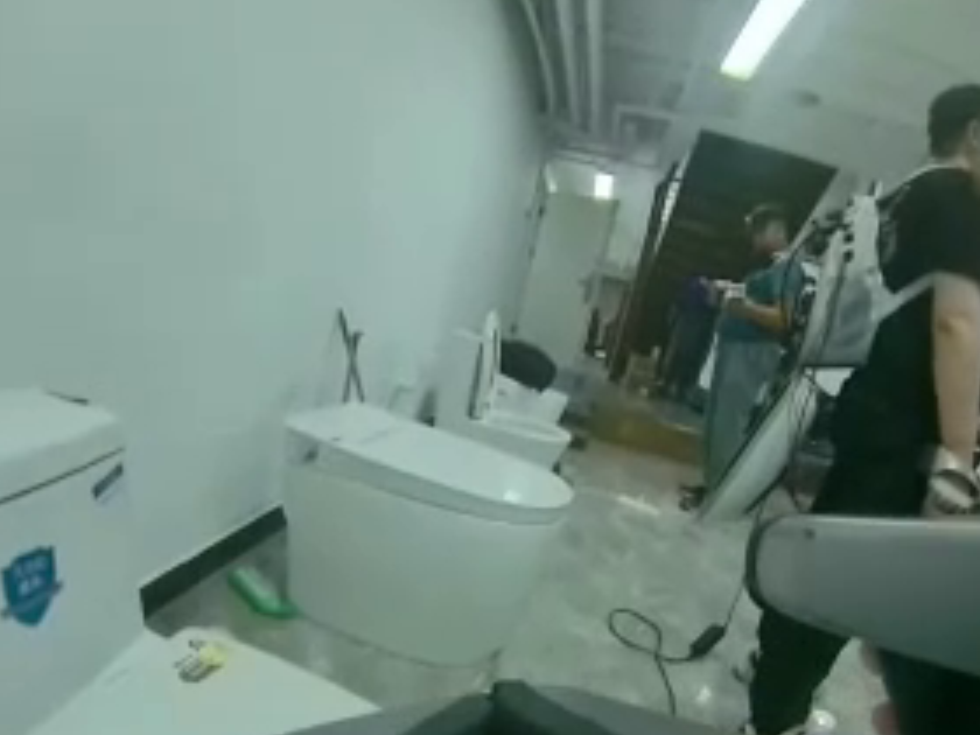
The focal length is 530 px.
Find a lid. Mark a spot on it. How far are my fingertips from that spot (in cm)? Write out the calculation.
Where the fingertips would meet: pixel (523, 682), depth ~ 11.0 cm
Lid: pixel (358, 442), depth ~ 115.7 cm
Ahead = object depth - fingertip depth = 115.7 - 11.0 = 104.7 cm
Right of the fingertips ~ -29.3 cm
Down from the fingertips ~ -4.5 cm
Total distance = sqrt(ahead**2 + right**2 + down**2) = sqrt(104.7**2 + (-29.3)**2 + (-4.5)**2) = 108.8 cm
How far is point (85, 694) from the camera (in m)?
0.407
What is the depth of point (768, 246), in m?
2.510
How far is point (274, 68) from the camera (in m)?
1.018
